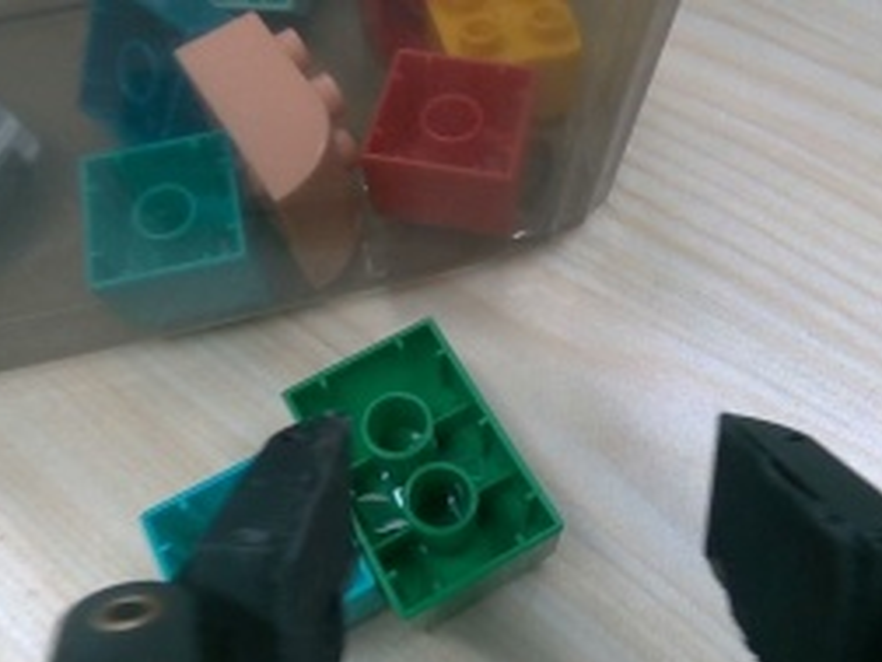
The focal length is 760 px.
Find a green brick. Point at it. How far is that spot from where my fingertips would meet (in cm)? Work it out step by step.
Where the fingertips would meet: at (527, 464), depth ≈ 11.2 cm
Green brick: at (449, 506), depth ≈ 14.1 cm
Ahead = object depth - fingertip depth = 14.1 - 11.2 = 2.9 cm
Right of the fingertips ≈ -1.2 cm
Down from the fingertips ≈ 0.9 cm
Total distance = √(ahead² + right² + down²) = √(2.9² + (-1.2)² + 0.9²) = 3.3 cm
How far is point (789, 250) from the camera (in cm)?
17.8
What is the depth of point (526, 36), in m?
0.117
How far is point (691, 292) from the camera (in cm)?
17.4
